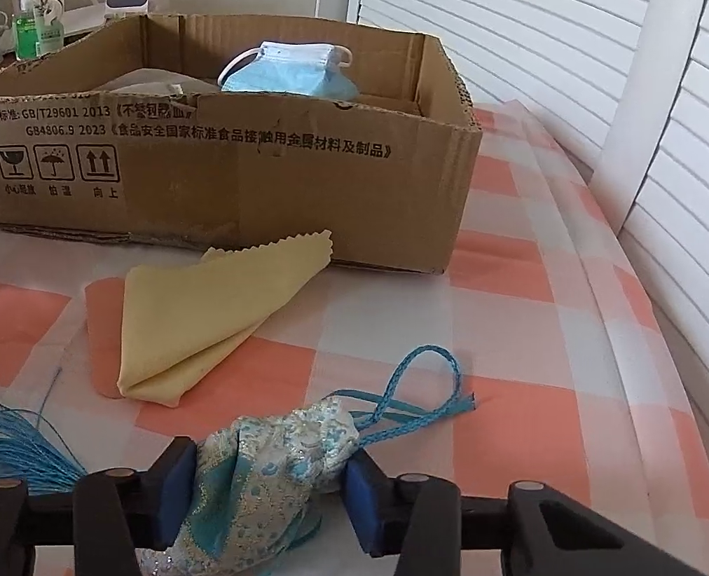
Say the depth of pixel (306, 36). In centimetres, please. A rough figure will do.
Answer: The camera is 40 centimetres from pixel (306, 36).
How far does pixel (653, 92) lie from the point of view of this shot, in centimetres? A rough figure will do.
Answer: It's roughly 33 centimetres from the lens.
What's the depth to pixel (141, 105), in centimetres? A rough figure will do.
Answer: Looks like 20 centimetres.
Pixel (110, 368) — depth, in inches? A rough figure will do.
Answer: About 7 inches from the camera.
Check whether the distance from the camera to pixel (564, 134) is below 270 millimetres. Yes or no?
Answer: No
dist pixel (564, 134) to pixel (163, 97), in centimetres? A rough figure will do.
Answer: Looks like 42 centimetres.
